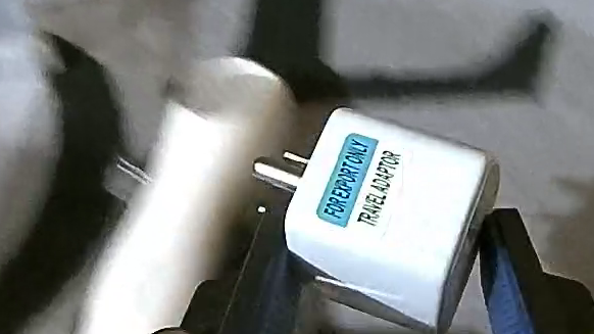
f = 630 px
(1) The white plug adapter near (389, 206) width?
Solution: 3.3 centimeters
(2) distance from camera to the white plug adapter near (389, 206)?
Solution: 10.6 centimeters
